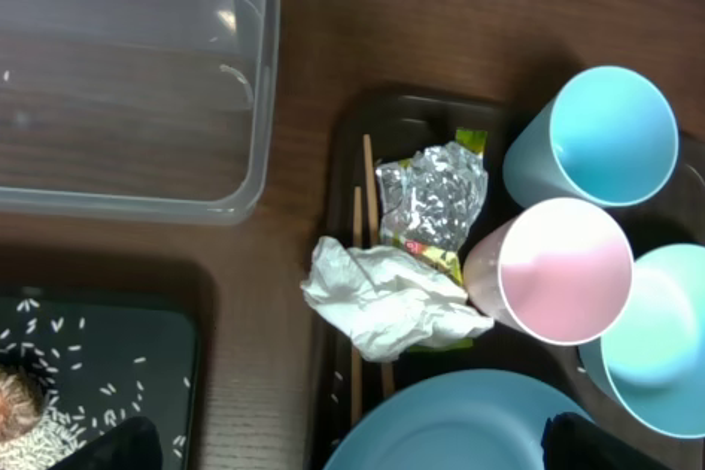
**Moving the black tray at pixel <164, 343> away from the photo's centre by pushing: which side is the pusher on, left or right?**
right

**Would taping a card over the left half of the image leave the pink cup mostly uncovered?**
yes

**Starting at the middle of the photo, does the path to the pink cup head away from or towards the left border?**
away from

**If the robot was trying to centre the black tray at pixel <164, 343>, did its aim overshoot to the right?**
yes

